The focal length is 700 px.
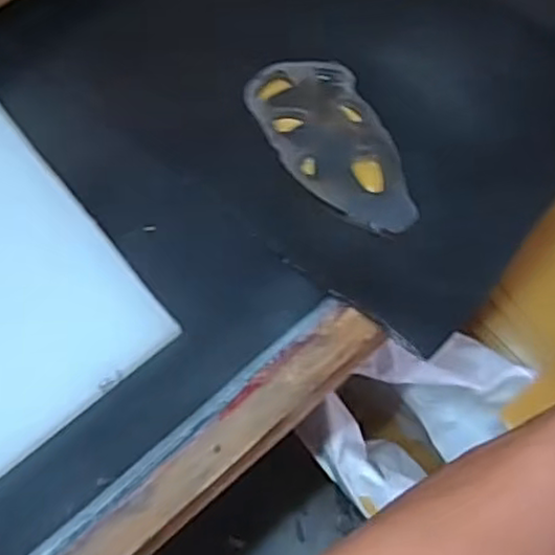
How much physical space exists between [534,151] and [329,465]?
50.1cm

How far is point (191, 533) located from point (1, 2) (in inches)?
39.20

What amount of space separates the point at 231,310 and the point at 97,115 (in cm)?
28.5

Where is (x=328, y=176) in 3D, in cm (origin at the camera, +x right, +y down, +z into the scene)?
(5.1, -10.0, 68.9)

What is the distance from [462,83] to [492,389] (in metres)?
0.515

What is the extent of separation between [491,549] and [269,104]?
1.705 ft

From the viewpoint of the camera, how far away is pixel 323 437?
96.5cm

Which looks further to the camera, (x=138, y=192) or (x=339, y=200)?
(x=138, y=192)

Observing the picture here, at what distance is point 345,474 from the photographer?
0.956 meters

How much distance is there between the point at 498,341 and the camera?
3.907ft

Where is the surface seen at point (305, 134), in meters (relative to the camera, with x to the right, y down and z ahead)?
(0.029, -0.147, 0.710)

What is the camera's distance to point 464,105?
711mm

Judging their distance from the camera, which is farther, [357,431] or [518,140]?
[357,431]

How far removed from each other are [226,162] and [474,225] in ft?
0.903

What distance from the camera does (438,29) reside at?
0.725 m

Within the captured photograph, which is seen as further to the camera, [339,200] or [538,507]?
[339,200]

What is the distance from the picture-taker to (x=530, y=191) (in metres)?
0.676

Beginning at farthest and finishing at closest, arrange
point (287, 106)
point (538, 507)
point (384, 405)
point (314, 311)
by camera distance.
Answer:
point (384, 405) > point (287, 106) > point (314, 311) > point (538, 507)

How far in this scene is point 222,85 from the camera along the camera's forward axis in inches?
30.67

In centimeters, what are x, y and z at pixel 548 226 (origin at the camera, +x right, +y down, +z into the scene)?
(70.7, -13.2, 179.9)

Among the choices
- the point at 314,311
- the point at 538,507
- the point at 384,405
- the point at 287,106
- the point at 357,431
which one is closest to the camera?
the point at 538,507

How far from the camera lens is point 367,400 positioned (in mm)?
1404

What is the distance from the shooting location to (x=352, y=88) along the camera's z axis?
0.723 m
